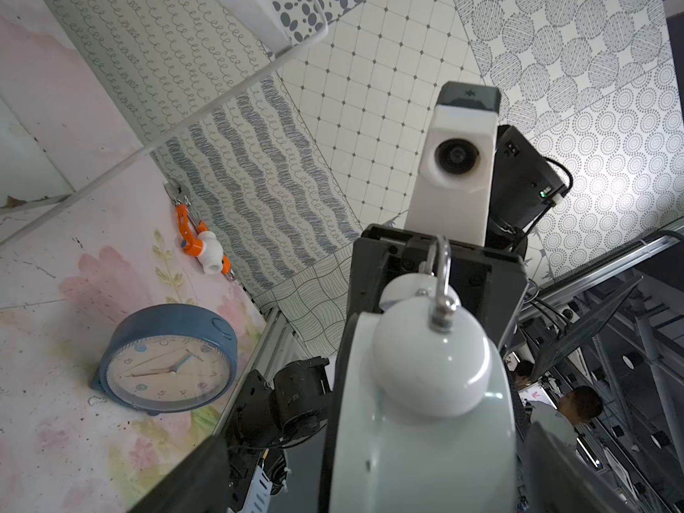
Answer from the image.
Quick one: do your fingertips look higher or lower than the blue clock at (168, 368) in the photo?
lower

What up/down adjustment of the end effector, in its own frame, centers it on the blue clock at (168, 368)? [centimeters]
down: 16.9

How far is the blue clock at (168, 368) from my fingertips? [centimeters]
34.8

